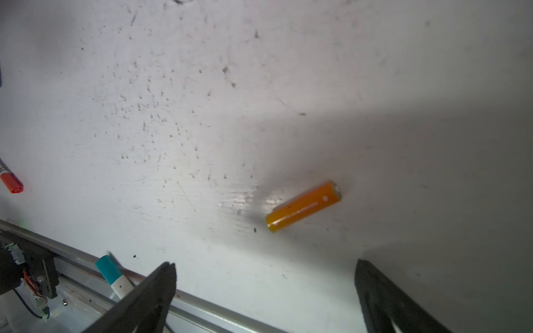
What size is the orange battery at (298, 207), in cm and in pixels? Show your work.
Real size ≈ 4.4 cm
Opposite edges: (266, 223), (338, 189)
Size in pixels = √((338 - 266)² + (223 - 189)²) = 80 px
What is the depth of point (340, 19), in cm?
8.4
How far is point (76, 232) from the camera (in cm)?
23.2
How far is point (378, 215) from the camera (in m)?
0.09
